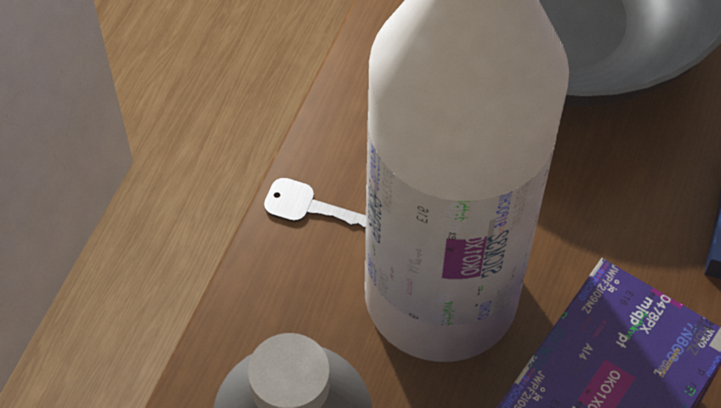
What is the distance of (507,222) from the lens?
57.0cm

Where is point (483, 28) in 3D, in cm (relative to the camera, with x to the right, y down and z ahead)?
(4.2, -6.1, 48.6)

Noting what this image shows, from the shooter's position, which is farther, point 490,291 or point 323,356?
point 490,291

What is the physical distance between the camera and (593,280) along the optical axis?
2.028 ft

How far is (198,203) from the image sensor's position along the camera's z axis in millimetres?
1544

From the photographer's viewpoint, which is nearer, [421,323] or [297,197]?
[421,323]

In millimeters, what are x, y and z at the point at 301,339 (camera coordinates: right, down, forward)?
(-22, 51, 525)

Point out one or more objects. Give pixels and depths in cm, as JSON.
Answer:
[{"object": "key", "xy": [303, 204], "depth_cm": 71.7}]

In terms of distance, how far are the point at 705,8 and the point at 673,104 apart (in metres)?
0.05

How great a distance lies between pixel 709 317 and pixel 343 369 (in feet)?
0.73

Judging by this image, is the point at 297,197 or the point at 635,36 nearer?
the point at 297,197

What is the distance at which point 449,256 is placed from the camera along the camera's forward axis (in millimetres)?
585

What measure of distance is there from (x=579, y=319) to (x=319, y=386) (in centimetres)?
14.5

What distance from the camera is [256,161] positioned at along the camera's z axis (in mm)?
1573

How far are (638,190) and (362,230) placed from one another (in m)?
0.14

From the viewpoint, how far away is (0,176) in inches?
49.69

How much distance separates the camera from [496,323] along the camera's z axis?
0.66 m

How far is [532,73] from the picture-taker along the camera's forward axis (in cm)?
50.6
